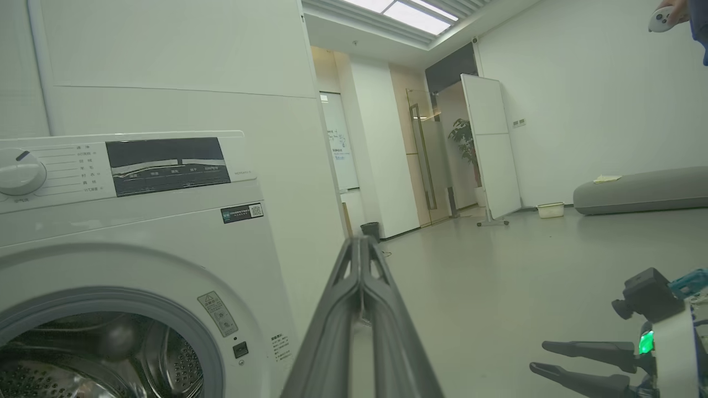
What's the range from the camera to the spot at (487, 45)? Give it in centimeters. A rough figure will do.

The camera is 348 centimeters from the spot at (487, 45).

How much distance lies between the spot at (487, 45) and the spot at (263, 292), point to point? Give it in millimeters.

They're about 4293 millimeters apart.

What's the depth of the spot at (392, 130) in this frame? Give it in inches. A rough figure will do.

I'd estimate 147 inches.

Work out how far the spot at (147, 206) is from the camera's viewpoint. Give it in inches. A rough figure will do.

It's 14 inches away.

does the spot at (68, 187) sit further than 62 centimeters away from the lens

no

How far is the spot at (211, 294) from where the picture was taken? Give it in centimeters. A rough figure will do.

I'd estimate 41 centimeters.

